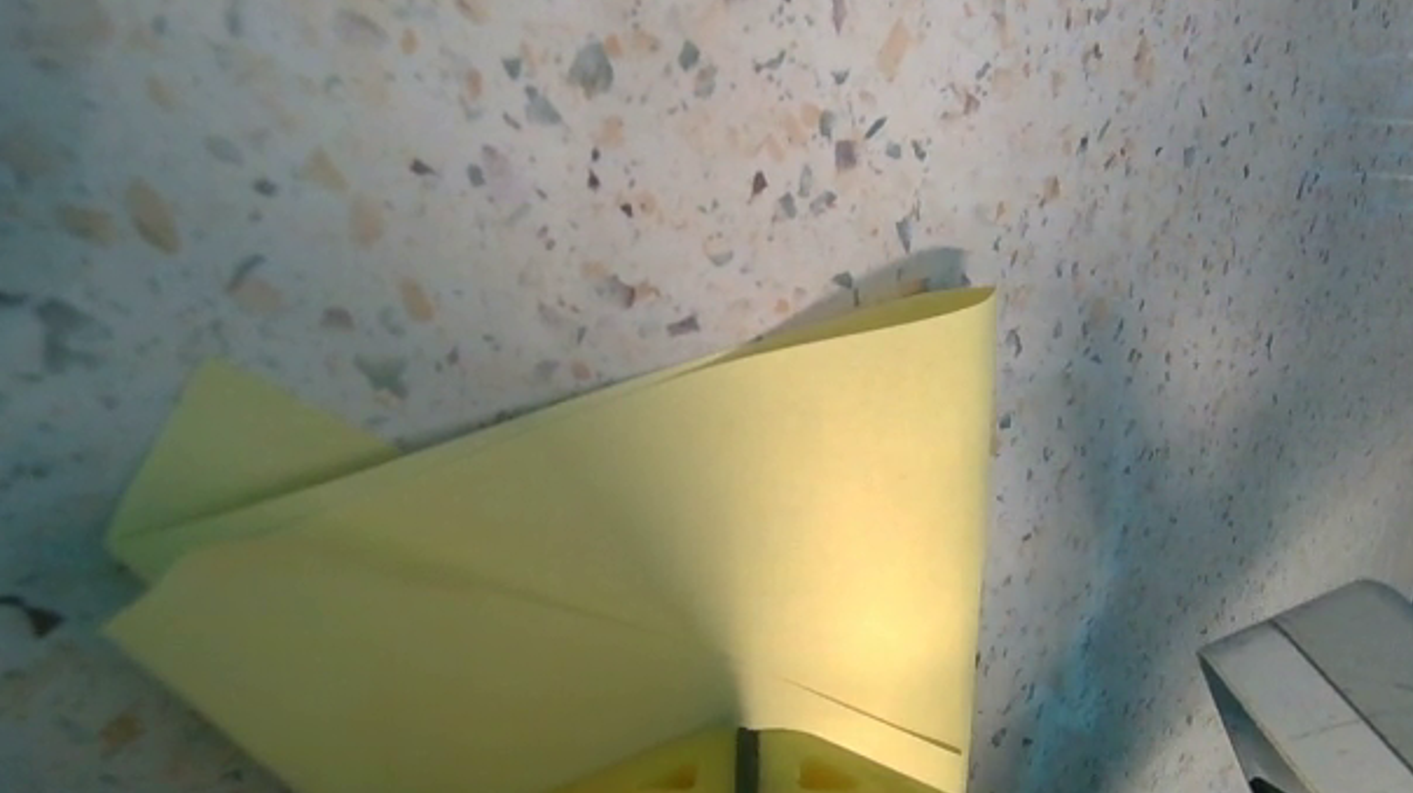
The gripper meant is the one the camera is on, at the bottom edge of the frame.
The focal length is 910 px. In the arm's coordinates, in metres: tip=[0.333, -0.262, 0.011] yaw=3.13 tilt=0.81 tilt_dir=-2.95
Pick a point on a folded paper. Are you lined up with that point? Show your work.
Folded paper: at (686, 515)
Going straight down, the gripper lands at: (726, 766)
Offset right in the picture ≈ -0.006 m
Offset up in the picture ≈ 0.031 m
Picture right, in the arm's axes = (cos(yaw), sin(yaw)) = (cos(3.13), sin(3.13)) = (-1.000, 0.012)
Picture up, in the arm's axes = (-sin(yaw), cos(yaw)) = (-0.012, -1.000)
Move = offset right × picture right + offset up × picture up = -0.006 × (-1.000, 0.012) + 0.031 × (-0.012, -1.000) = (0.006, -0.031) m
Target = tip + move = (0.333, -0.262) + (0.006, -0.031) = (0.339, -0.293) m
Distance to move = √(0.006² + (-0.031)²) = 0.032 m
Lined up (within 0.02 m)? 0.032 ≥ 0.02, so no
